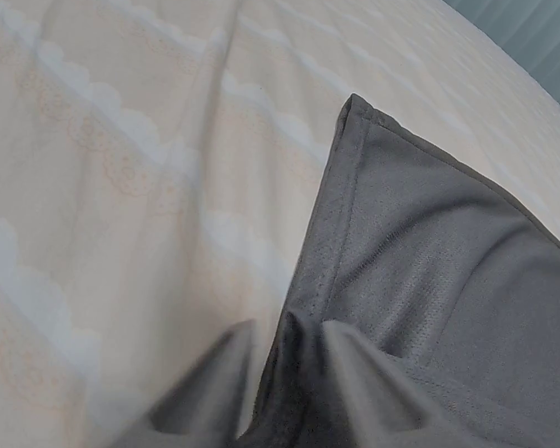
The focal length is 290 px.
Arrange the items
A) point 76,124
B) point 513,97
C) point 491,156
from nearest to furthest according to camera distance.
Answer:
point 76,124 → point 491,156 → point 513,97

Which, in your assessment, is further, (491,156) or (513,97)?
(513,97)

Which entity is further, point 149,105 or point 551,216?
point 551,216

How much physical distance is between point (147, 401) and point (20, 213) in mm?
82

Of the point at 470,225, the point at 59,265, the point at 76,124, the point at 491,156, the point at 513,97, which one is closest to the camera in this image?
the point at 59,265

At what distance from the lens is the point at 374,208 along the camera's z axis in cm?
14.4

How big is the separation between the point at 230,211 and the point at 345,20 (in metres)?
0.280

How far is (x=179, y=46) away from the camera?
158 mm

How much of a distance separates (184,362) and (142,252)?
41 millimetres

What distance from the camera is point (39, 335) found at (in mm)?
77

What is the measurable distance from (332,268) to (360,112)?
0.108 metres

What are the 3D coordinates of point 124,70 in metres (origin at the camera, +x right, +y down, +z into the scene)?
(-0.088, -0.083, 0.135)

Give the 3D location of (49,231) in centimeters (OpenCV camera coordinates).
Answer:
(-8.5, 0.5, 9.1)

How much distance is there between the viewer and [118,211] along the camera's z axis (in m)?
0.105

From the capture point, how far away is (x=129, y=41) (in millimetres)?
146

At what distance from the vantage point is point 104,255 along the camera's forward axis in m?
0.096

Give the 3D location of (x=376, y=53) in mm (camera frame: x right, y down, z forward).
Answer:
(99, -172, 253)

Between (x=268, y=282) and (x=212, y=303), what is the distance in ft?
0.076

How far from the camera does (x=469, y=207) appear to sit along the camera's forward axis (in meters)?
0.178

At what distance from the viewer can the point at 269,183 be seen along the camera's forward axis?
0.136m

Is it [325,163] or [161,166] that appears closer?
[161,166]

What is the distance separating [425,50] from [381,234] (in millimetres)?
341

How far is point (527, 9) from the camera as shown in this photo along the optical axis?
0.784 meters
